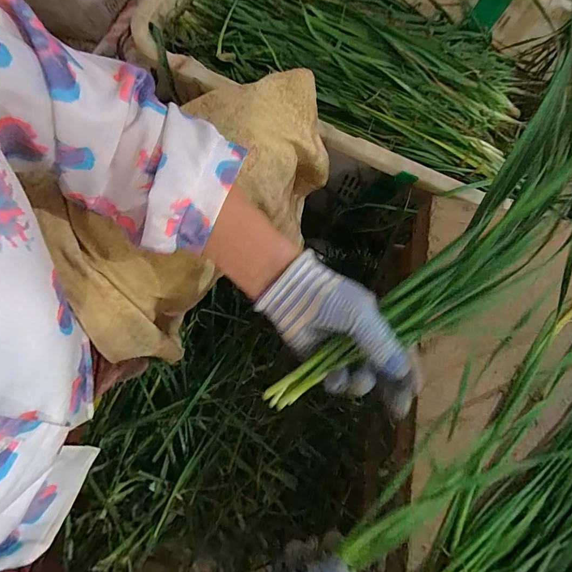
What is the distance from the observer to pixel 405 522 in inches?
10.66

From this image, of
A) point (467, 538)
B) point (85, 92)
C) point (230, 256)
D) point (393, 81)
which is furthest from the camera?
point (393, 81)

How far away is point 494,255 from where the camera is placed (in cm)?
29.3

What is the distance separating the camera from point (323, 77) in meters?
0.52

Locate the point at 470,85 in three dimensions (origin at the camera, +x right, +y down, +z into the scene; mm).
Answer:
(315, -342, 559)

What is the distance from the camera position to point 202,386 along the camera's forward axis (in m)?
0.62

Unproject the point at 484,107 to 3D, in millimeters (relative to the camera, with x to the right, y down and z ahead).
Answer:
(339, -305, 565)

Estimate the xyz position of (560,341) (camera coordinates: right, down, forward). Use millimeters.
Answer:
(304, 58, 394)

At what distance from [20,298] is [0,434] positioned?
0.07 metres

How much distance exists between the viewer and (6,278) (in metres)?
0.22

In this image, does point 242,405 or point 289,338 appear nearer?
point 289,338

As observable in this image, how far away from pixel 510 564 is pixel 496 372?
158 mm

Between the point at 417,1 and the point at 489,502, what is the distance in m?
0.83

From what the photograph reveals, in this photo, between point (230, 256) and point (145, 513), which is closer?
point (230, 256)

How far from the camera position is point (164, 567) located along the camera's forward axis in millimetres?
614

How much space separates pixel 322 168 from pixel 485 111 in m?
0.35

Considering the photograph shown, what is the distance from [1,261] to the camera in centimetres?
21.2

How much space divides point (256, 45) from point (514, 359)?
20.73 inches

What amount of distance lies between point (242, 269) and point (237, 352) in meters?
0.34

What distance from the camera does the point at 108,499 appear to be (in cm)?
61.9

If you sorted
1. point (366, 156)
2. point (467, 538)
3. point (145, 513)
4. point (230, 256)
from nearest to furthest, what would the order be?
point (230, 256)
point (467, 538)
point (366, 156)
point (145, 513)

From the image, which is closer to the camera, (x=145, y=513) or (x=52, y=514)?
(x=52, y=514)

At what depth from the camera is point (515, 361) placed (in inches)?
15.30
